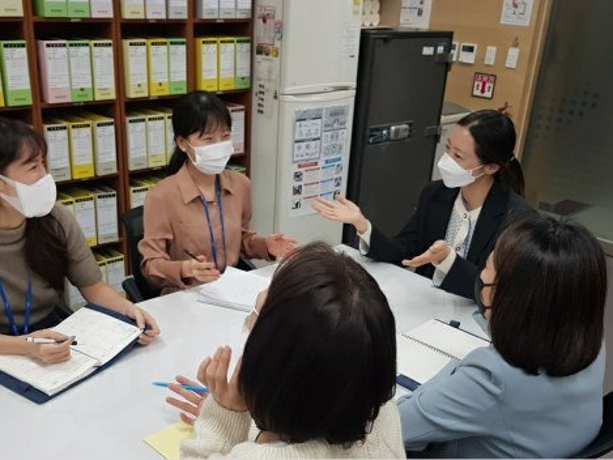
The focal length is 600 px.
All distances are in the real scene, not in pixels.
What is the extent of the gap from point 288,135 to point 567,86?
2392mm

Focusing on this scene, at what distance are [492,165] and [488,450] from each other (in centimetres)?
117

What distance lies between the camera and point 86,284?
185cm

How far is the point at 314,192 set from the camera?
3627 millimetres

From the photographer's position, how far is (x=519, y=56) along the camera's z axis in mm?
4422

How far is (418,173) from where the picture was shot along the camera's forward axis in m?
4.05

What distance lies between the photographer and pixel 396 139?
12.4ft

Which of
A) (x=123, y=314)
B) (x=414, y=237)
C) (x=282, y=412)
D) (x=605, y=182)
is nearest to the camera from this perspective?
(x=282, y=412)

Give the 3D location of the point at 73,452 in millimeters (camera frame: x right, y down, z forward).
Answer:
(-470, 450, 1186)

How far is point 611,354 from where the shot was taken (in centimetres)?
317

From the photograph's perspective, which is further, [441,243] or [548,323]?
[441,243]

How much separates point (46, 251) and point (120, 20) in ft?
5.15

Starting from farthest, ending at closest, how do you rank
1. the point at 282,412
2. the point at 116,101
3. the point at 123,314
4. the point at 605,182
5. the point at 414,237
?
1. the point at 605,182
2. the point at 116,101
3. the point at 414,237
4. the point at 123,314
5. the point at 282,412

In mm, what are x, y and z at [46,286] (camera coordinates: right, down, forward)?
(-795, 174, 1792)

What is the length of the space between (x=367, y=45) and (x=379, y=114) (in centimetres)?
42

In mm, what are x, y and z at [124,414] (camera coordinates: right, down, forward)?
(-404, 411, 1311)

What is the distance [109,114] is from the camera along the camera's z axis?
308 cm

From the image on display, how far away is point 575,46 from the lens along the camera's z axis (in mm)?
4405

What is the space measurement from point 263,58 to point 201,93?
1.33 meters

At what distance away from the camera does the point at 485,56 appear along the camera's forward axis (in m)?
4.60

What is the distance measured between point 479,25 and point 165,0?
2.61 meters

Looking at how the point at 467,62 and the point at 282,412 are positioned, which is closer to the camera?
the point at 282,412
